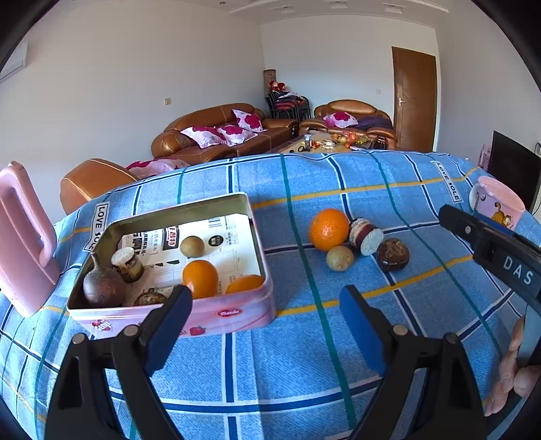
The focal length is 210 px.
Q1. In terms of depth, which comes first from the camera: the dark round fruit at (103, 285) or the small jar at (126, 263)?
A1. The dark round fruit is the nearer one.

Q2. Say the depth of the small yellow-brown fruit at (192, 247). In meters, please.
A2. Roughly 0.216 meters from the viewpoint.

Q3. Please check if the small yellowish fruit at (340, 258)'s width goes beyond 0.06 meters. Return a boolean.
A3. false

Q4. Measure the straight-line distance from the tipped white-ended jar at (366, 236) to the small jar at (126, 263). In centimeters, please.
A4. Looks like 25.3 centimeters.

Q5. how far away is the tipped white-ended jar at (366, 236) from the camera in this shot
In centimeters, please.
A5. 18.8 centimeters or so.

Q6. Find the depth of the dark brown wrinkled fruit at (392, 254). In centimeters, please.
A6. It's roughly 17.3 centimeters from the lens.

